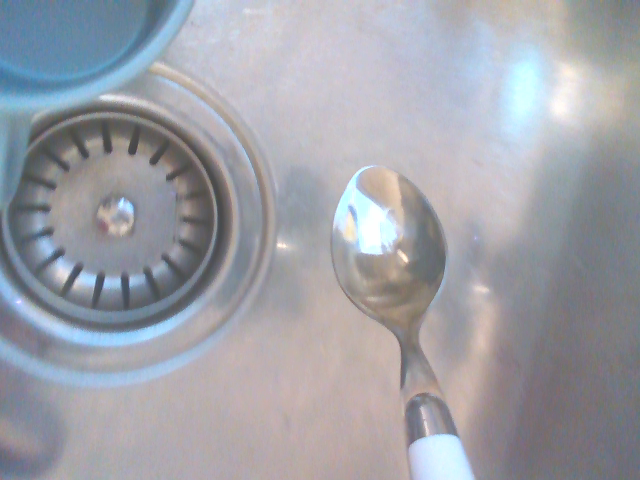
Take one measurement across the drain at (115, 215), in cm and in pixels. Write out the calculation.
Actual size ≈ 8.2 cm
Opposite edges: (81, 320), (147, 120)
Size in the image = √((147 - 81)² + (320 - 120)²) = 211 px
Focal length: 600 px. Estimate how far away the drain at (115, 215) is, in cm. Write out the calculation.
Depth = focal length × actual size / size in the image = 600 × 8.2 / 211 = 23.3 cm
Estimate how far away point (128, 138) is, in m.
0.240
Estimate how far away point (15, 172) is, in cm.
17.0
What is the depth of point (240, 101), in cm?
23.5
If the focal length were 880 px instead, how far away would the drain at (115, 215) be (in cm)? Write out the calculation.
Depth = focal length × actual size / size in the image = 880 × 8.2 / 211 = 34.2 cm
